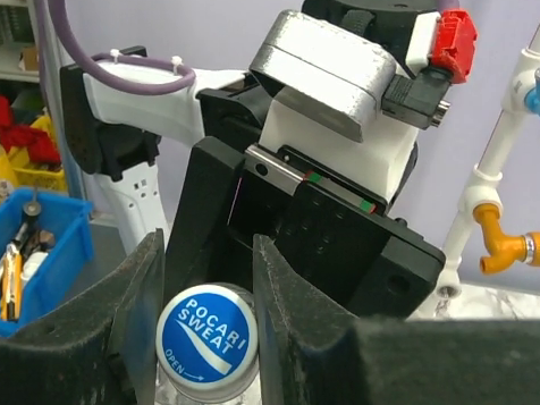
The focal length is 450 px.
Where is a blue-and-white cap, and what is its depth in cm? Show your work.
Position in the image: (207, 340)
Endpoints: (204, 285), (208, 401)
Apparent size = √((208 - 204)² + (401 - 285)²) = 116 px
Real size ≈ 3.0 cm
Distance = focal length · real size / apparent size = 450 · 3.0 / 116 = 11.6 cm
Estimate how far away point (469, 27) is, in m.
0.140
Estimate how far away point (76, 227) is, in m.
0.740
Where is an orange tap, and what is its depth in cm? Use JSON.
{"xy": [539, 250], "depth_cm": 46.0}
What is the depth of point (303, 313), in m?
0.081
